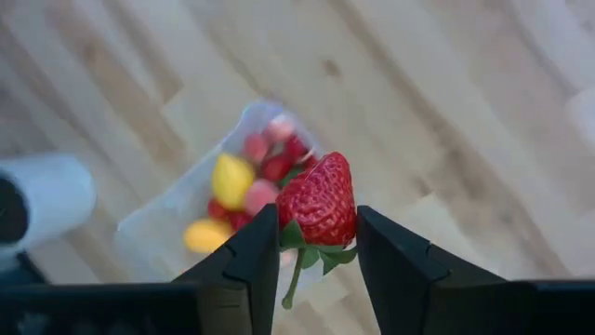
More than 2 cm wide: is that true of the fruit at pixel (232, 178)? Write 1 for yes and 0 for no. 1
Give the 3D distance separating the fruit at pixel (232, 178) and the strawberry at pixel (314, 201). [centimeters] Close to 18.5 cm.
